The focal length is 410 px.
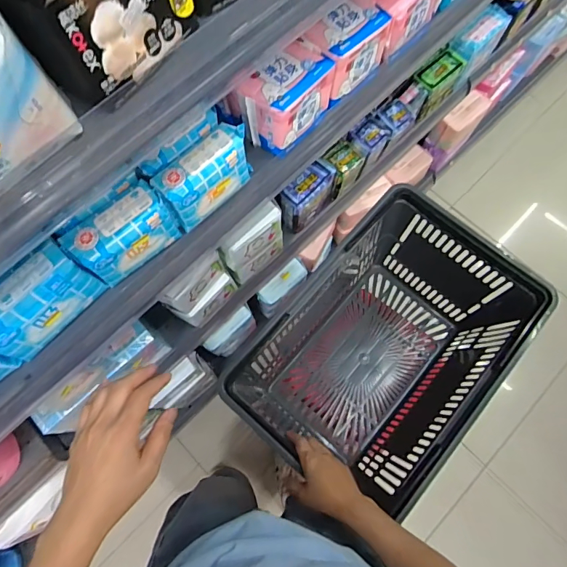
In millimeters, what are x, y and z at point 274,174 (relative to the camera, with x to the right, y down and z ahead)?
(-12, -150, 565)

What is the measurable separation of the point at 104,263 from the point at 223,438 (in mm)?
890

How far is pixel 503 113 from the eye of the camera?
142.6 centimetres

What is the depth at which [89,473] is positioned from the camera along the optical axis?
0.339 metres

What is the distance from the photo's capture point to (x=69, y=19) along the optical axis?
23.8cm

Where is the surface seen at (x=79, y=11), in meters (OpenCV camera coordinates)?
(-0.119, -0.160, 0.240)

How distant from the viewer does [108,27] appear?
261 mm

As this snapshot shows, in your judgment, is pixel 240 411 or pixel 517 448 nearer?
pixel 240 411

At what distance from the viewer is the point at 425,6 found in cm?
55.8

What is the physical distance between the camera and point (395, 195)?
706 mm

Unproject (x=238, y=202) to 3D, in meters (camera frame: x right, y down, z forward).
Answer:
(-0.061, -0.108, 0.550)

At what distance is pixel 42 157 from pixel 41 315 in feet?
0.700

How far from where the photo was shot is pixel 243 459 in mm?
1183

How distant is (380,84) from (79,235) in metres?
0.476

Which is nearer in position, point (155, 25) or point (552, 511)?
point (155, 25)

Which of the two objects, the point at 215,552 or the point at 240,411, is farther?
the point at 240,411

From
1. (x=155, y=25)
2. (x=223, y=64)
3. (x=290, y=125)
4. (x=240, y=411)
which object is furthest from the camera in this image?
(x=240, y=411)

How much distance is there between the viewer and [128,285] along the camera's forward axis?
0.517 meters

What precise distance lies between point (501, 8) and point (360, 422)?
0.952 metres

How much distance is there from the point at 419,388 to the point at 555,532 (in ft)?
2.330

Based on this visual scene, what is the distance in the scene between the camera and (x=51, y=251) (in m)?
0.434

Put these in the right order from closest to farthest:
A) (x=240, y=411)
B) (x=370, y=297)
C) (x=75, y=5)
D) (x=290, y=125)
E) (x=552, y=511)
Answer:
(x=75, y=5) < (x=290, y=125) < (x=240, y=411) < (x=370, y=297) < (x=552, y=511)

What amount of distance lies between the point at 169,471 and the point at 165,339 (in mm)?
548
